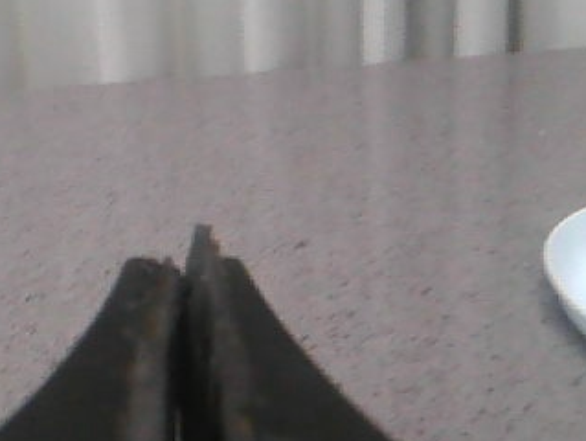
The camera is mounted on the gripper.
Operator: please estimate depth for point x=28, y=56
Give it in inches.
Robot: 31.0 inches
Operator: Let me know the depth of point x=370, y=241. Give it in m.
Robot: 0.500 metres
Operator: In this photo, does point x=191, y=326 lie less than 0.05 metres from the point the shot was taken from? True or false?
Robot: False
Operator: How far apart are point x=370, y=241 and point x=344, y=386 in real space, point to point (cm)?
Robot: 12.9 centimetres
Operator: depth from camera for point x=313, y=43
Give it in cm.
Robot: 82.7 centimetres
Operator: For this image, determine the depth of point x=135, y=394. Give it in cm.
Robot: 8.4 centimetres
